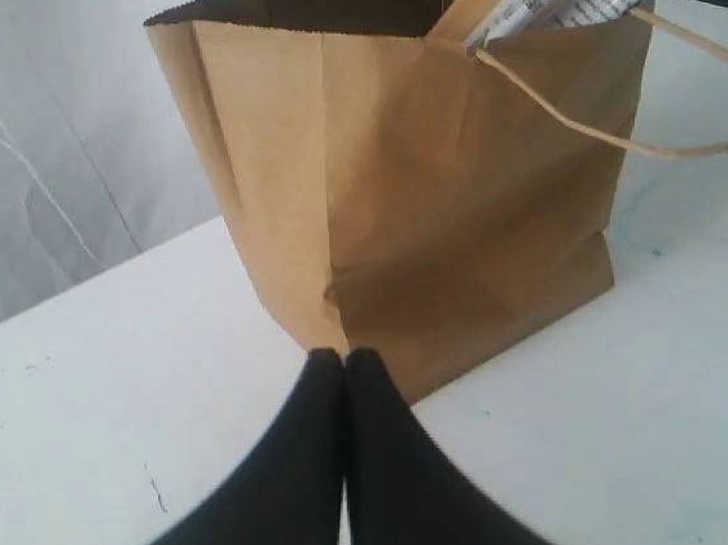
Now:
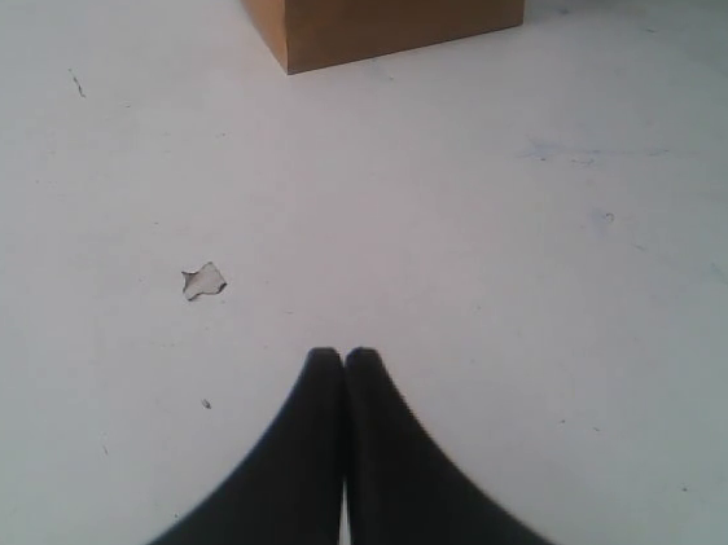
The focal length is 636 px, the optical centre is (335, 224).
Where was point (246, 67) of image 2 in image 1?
hidden
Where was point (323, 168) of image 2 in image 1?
out of view
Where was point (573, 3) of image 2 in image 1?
[661, 238]
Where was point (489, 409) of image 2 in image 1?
out of view
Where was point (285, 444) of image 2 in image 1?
on the gripper
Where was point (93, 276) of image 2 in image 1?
out of view
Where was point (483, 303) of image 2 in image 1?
out of view
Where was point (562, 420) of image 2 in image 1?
out of view
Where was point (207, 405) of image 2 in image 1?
out of view
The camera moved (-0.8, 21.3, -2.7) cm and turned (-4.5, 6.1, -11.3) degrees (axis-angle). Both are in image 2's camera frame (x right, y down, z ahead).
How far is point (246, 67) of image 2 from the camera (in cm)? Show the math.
Match in image 1: hidden, so can't triangulate
Depth by eye ≈ 47.4 cm
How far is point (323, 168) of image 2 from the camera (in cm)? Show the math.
Match in image 1: out of view, so can't triangulate
Depth by eye ≈ 38.4 cm
